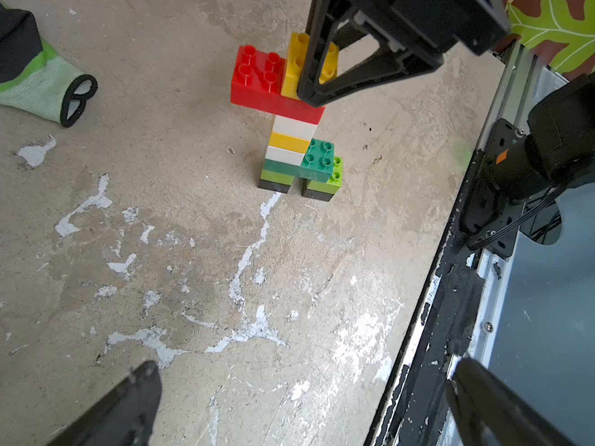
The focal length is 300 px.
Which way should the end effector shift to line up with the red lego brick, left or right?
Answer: left
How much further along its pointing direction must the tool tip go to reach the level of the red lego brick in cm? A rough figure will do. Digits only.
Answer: 16
